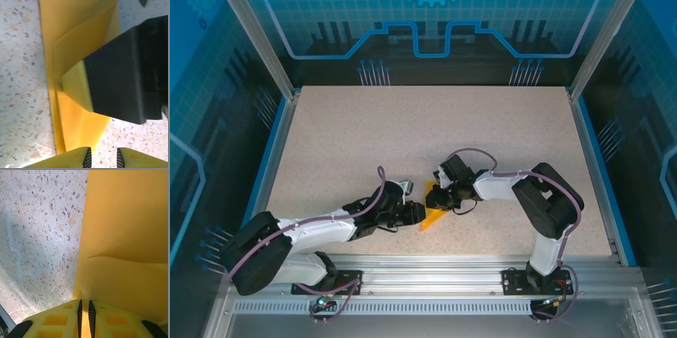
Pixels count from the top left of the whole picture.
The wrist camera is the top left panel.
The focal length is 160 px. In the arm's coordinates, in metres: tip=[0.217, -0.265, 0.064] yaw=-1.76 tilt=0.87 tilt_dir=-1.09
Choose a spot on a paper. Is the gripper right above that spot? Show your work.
Paper: at (76, 121)
Where the gripper would land: (60, 138)
Gap right in the image: about 0.016 m
Gap up in the image: about 0.013 m
Image right, in the arm's axes = (cos(yaw), sin(yaw)) = (cos(-1.76), sin(-1.76)) = (-0.188, -0.982)
Image up, in the arm's axes = (-sin(yaw), cos(yaw)) = (0.982, -0.188)
Move = gap right * image right + gap up * image up = 0.016 * (-0.188, -0.982) + 0.013 * (0.982, -0.188) = (0.010, -0.018) m
Target = tip + move = (0.217, -0.265) + (0.010, -0.018) = (0.227, -0.283) m
Length of the move = sqrt(0.010^2 + (-0.018)^2) = 0.021 m
Lined up (within 0.02 m)? 0.021 >= 0.02, so no
